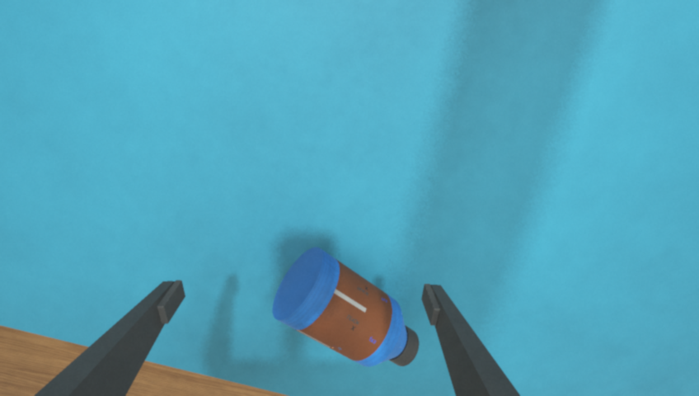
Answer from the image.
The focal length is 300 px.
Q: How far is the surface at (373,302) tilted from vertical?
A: roughly 18 degrees
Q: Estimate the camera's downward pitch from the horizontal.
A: roughly 61 degrees
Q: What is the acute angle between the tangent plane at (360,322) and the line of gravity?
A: roughly 54 degrees
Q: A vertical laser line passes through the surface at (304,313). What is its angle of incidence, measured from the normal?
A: roughly 9 degrees
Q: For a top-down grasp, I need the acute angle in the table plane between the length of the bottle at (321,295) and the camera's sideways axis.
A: roughly 43 degrees
